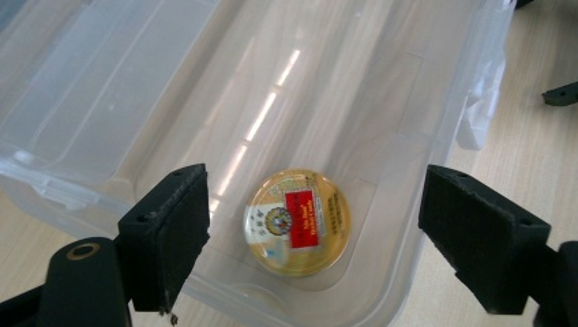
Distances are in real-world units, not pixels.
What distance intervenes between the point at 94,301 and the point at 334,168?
0.20 metres

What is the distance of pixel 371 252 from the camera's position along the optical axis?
21.3cm

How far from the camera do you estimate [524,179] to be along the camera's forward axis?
224mm

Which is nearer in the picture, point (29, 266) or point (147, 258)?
point (147, 258)

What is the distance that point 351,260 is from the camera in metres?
0.21

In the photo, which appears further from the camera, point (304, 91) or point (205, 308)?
point (304, 91)

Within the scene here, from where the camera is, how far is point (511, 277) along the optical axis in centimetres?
6.7

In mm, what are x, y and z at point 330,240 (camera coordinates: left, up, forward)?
(-28, -50, 192)

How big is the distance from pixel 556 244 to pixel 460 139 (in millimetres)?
122

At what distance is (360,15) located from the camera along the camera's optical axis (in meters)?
0.27

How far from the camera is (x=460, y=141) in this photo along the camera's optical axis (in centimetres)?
17.2

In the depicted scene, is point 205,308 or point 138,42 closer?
point 205,308

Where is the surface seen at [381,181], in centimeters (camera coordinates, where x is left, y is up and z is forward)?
(-7.2, -1.5, 22.7)

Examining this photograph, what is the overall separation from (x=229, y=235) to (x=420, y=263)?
140mm

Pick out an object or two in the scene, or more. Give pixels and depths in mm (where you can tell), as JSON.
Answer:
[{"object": "round gold tin", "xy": [297, 222], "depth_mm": 195}, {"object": "clear plastic bin", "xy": [436, 136]}]

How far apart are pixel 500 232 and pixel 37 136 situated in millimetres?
323

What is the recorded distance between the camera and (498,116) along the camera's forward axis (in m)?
0.24

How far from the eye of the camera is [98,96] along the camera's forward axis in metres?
0.26
